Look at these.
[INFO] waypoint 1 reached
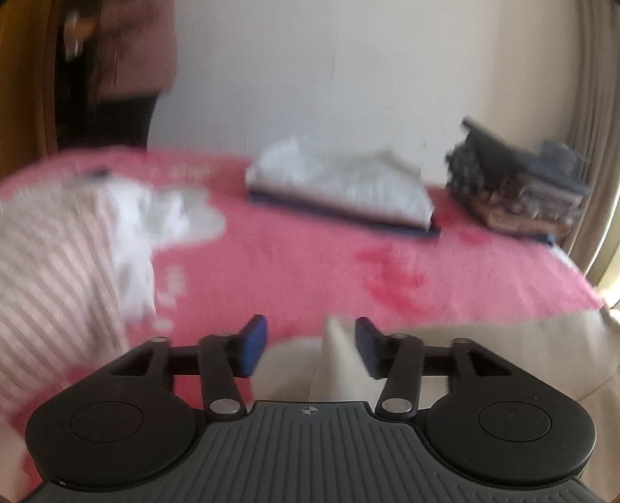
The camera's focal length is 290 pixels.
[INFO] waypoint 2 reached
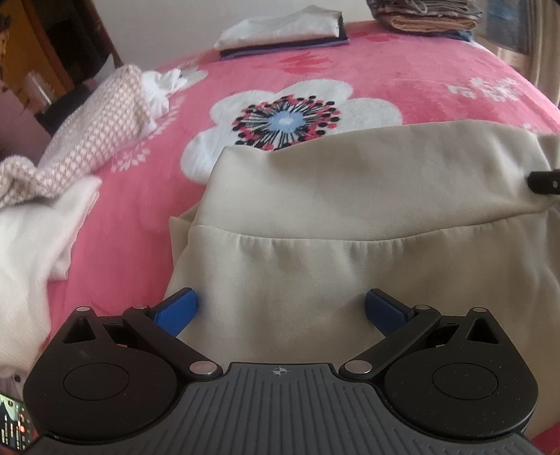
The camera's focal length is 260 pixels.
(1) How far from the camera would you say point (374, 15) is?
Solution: approximately 18.5 in
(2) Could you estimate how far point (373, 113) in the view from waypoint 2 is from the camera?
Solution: approximately 9.9 in
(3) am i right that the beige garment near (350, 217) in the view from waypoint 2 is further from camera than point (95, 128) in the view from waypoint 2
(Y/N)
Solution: N
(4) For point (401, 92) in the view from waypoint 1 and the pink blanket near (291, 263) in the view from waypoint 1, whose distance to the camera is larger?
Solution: point (401, 92) in the view from waypoint 1
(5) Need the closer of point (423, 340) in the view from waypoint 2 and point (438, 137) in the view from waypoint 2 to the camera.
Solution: point (423, 340) in the view from waypoint 2
